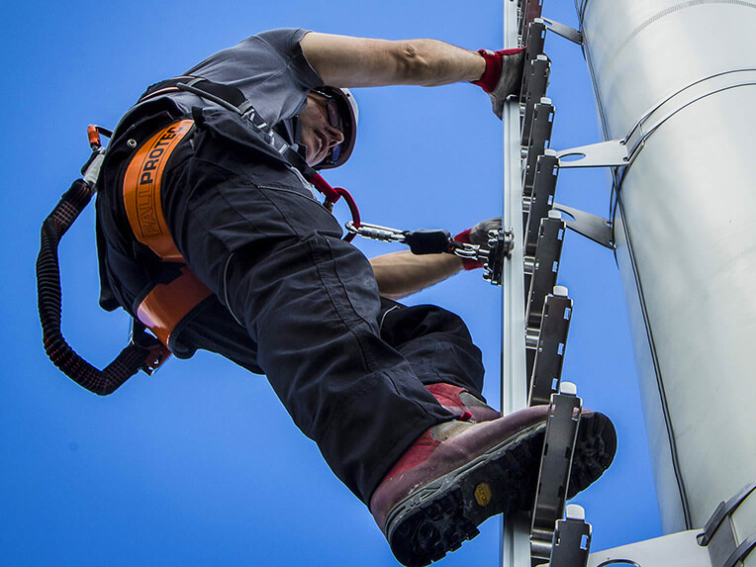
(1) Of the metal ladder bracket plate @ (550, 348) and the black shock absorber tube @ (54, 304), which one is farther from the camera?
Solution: the black shock absorber tube
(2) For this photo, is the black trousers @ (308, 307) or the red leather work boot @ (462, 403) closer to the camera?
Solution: the black trousers
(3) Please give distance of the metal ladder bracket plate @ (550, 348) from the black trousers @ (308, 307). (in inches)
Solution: 16.7 in
